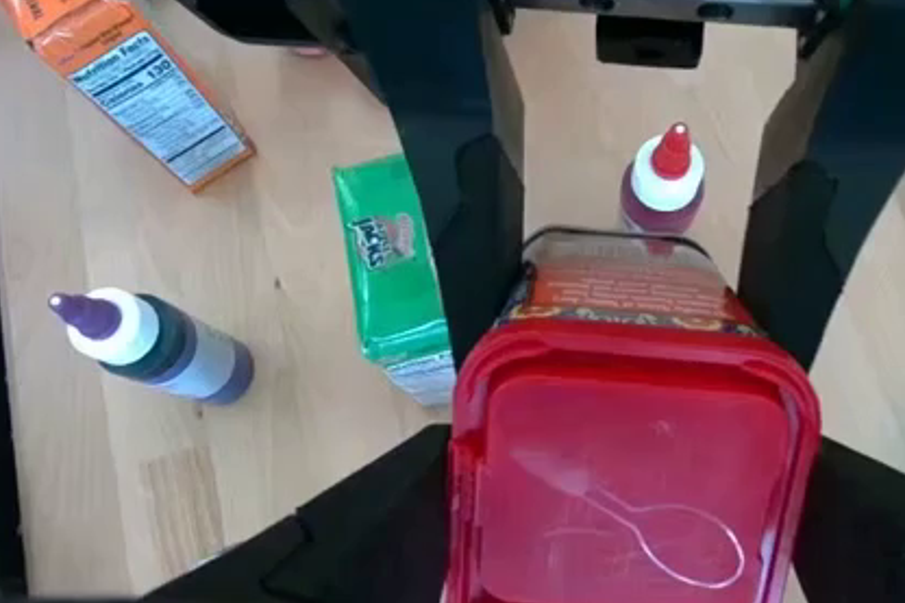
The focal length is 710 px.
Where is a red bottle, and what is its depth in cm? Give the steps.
Location: (664, 175)
Endpoints: (623, 178), (703, 178)
Span in the image = 703 - 623 = 80 px
True span: about 3.2 cm
Distance from the camera = focal length * true span / span in the image = 710 * 3.2 / 80 = 28.4 cm
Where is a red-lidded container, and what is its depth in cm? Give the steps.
Location: (636, 438)
Endpoints: (452, 477), (804, 489)
Span in the image = sqrt((804 - 452)^2 + (489 - 477)^2) = 352 px
True span: about 4.5 cm
Distance from the camera = focal length * true span / span in the image = 710 * 4.5 / 352 = 9.1 cm
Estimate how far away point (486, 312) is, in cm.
11.3
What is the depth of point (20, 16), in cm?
26.5
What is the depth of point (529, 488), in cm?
9.0
